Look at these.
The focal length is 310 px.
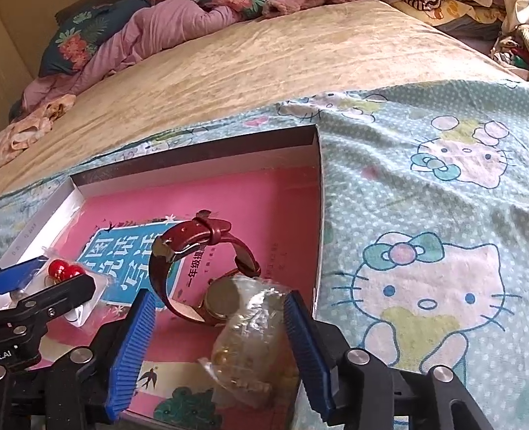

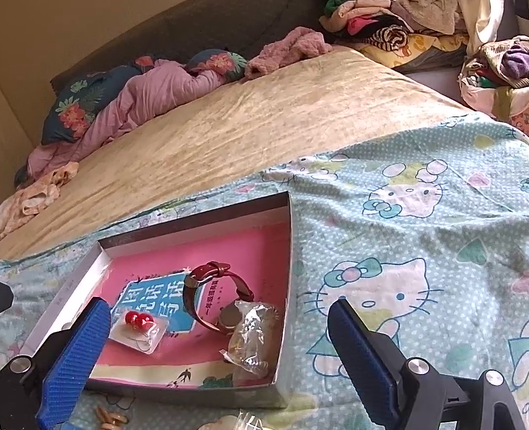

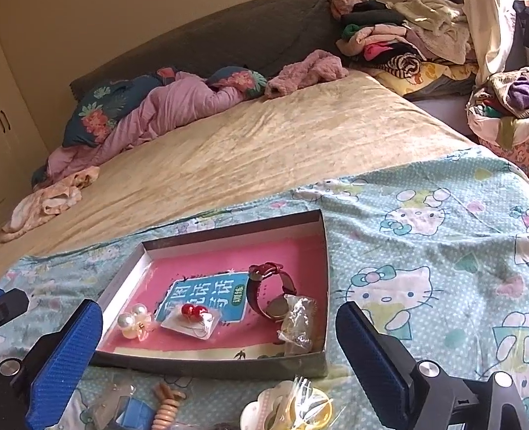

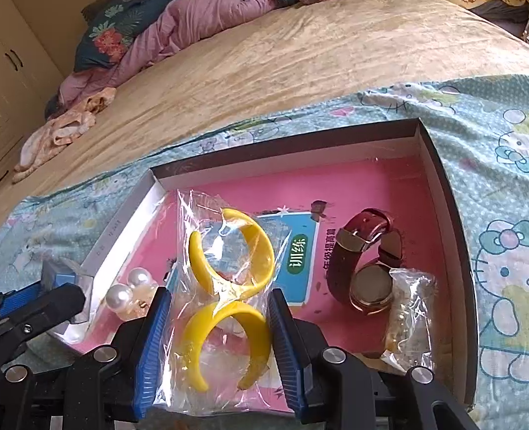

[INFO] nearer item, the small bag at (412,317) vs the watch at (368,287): small bag
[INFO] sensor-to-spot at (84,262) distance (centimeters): 25.0
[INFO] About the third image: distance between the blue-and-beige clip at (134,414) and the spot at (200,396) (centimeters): 6.8
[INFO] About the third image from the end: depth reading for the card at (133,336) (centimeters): 26.0
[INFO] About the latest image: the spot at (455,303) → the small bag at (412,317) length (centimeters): 3.3
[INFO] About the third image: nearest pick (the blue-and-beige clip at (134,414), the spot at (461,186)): blue-and-beige clip at (134,414)
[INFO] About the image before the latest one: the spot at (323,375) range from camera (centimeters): 23.8
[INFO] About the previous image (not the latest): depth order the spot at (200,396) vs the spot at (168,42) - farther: spot at (168,42)
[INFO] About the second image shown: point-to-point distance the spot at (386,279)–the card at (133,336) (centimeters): 23.9
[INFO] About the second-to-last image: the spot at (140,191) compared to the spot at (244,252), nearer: spot at (244,252)
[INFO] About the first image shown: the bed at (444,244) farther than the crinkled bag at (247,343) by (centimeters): 3.2
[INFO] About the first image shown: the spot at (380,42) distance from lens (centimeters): 52.2
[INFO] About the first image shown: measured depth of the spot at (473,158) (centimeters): 21.7
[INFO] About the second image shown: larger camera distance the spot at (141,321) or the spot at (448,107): spot at (448,107)
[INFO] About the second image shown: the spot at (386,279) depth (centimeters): 23.5
